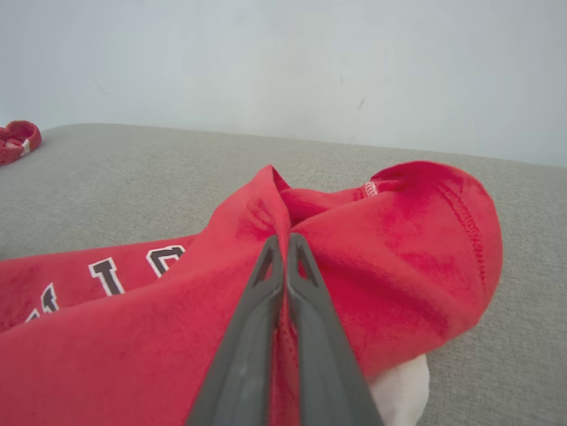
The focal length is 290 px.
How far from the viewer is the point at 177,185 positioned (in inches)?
11.36

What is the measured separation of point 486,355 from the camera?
0.13 metres

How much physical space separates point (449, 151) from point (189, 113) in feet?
1.60

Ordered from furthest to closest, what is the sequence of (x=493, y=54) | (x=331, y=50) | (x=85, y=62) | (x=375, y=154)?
(x=85, y=62) > (x=331, y=50) > (x=493, y=54) > (x=375, y=154)

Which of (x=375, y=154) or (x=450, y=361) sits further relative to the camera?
(x=375, y=154)

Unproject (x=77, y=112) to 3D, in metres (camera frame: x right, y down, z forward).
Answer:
(-0.500, -0.245, 0.734)

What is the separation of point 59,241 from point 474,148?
523mm

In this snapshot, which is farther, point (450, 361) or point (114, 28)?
point (114, 28)

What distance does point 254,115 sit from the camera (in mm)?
549

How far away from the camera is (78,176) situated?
0.33 meters

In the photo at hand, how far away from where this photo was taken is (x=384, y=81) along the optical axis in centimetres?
43.2

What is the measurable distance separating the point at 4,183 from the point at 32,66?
543mm

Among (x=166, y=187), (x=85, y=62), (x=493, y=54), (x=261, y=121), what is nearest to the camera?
(x=166, y=187)

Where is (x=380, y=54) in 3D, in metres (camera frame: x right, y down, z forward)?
(0.138, -0.223, 0.415)

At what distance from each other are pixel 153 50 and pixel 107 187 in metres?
0.38

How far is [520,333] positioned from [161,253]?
0.704 ft

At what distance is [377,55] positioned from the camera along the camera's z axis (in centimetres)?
41.8

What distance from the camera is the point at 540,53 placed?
0.34m

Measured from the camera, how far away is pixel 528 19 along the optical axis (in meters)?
0.33

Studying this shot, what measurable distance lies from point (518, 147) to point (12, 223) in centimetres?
61.6

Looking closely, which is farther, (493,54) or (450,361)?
(493,54)

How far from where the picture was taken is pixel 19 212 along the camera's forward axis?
0.945 feet

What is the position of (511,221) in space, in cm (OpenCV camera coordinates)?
(16.9, 0.6, 20.3)
